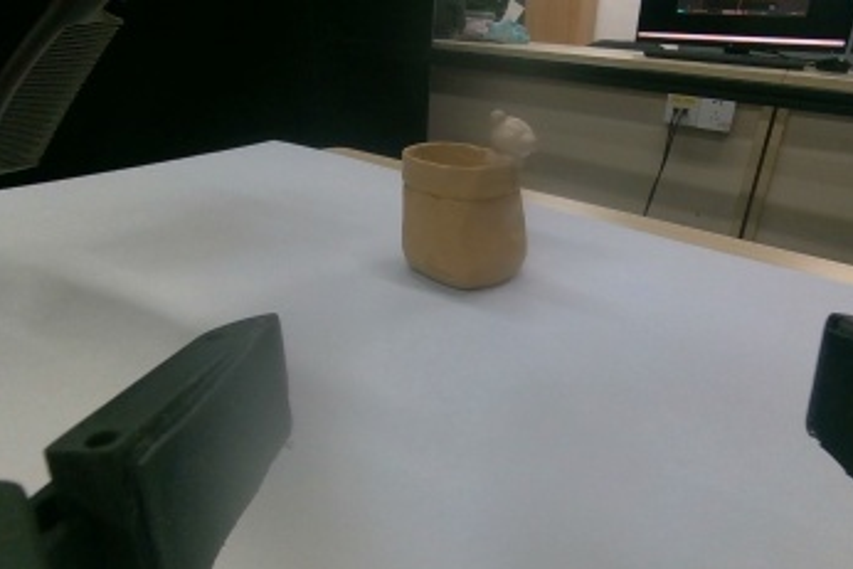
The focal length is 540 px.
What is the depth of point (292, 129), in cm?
114.4
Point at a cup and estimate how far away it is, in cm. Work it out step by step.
Location: (462, 215)
Opposite edges: (403, 200), (521, 200)
Apparent size = 521 − 403 = 118 px
Real size ≈ 7.5 cm
Distance = focal length × real size ÷ apparent size = 540 × 7.5 ÷ 118 = 34.3 cm
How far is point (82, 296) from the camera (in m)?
0.312
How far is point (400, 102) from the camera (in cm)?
138.9
